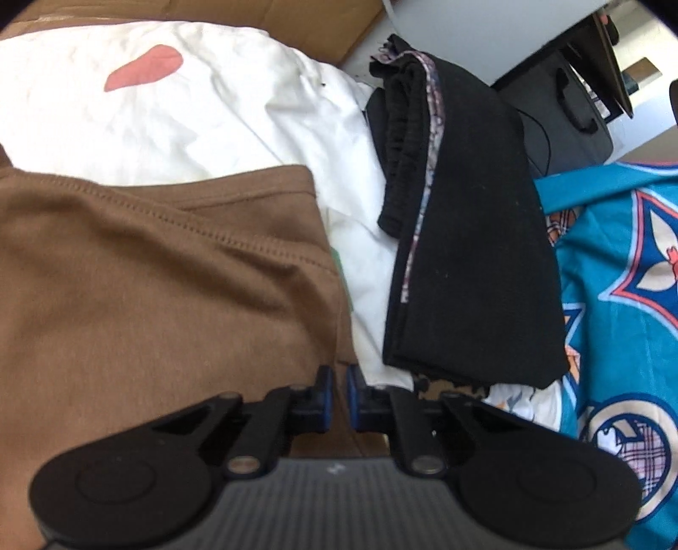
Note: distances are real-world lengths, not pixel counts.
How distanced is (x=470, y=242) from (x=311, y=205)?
0.340 ft

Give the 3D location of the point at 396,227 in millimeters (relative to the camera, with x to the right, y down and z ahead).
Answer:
(41, -49, 206)

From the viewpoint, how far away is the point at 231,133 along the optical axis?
0.19m

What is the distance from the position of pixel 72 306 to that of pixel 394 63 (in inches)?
10.94

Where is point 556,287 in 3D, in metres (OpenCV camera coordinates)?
(0.219, -0.012, 0.257)

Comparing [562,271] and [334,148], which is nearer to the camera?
[334,148]

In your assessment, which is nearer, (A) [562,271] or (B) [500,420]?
(B) [500,420]

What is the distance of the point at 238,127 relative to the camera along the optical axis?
19.2 cm

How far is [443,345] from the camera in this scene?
183 millimetres

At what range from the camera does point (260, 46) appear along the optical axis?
221mm

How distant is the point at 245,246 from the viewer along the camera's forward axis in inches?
5.54

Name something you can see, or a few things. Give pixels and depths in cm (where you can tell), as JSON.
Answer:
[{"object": "brown garment", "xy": [161, 270], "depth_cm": 12.5}, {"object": "bag", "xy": [568, 110], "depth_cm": 45.5}, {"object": "bedsheet", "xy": [626, 296]}, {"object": "lettered garment", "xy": [190, 110], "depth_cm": 17.9}, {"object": "folded trousers", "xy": [474, 253], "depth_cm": 18.9}, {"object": "cardboard", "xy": [296, 21]}]

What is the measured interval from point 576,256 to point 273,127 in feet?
1.34

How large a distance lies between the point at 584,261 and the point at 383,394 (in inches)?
15.90

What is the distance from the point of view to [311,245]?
0.522ft

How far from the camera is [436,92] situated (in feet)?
0.54

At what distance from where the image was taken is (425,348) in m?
0.18

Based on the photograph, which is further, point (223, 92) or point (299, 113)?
point (299, 113)
